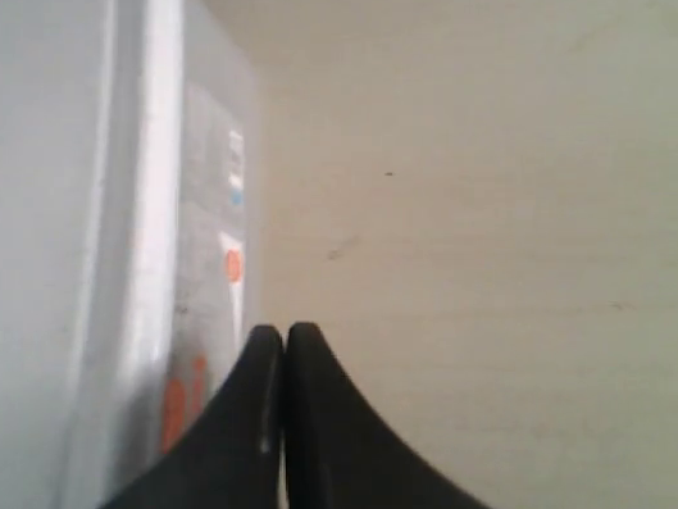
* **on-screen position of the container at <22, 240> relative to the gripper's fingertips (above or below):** above
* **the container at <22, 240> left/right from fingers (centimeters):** left 5.7
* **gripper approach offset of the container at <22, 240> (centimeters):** 2.6
